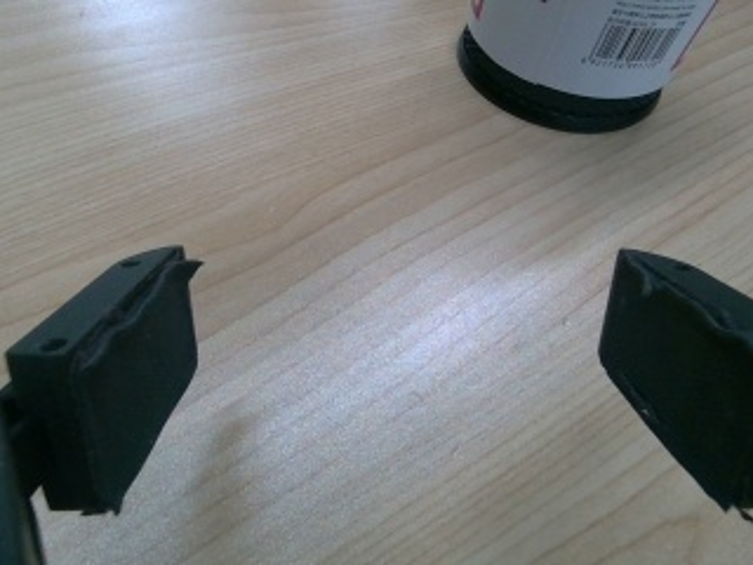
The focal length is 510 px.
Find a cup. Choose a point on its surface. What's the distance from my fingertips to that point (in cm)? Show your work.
Where the fingertips would meet: pixel (412, 291), depth ≈ 11.2 cm
Cup: pixel (575, 60), depth ≈ 17.0 cm
Ahead = object depth - fingertip depth = 17.0 - 11.2 = 5.8 cm
Right of the fingertips ≈ 6.0 cm
Down from the fingertips ≈ -7.6 cm
Straight-line distance = √(ahead² + right² + down²) = √(5.8² + 6.0² + (-7.6)²) = 11.3 cm
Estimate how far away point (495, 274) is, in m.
0.153
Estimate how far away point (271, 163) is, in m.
0.171
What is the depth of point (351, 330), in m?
0.140
